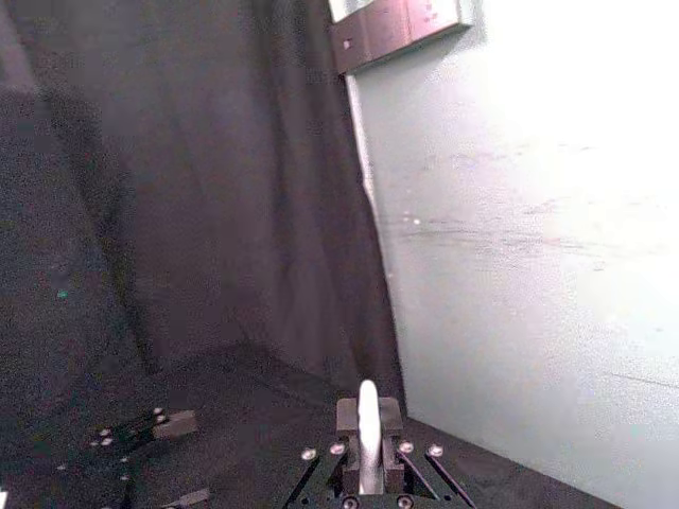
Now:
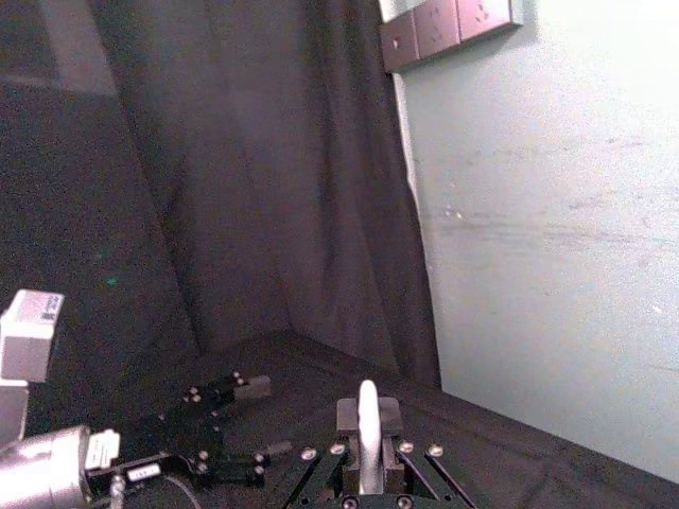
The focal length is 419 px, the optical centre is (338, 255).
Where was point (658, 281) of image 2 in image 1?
[611, 288]
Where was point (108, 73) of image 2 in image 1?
[30, 73]
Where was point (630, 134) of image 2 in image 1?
[581, 138]
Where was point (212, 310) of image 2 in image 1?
[158, 326]
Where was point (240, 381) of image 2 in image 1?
[160, 418]
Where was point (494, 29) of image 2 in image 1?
[444, 29]
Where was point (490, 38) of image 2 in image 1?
[440, 39]
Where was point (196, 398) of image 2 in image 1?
[106, 441]
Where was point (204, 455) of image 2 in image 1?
out of view
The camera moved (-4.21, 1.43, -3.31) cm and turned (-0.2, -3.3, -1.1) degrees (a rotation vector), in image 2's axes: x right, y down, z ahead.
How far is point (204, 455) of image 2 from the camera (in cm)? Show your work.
Match in image 1: out of view, so can't triangulate
Depth by eye ≈ 32.0 cm
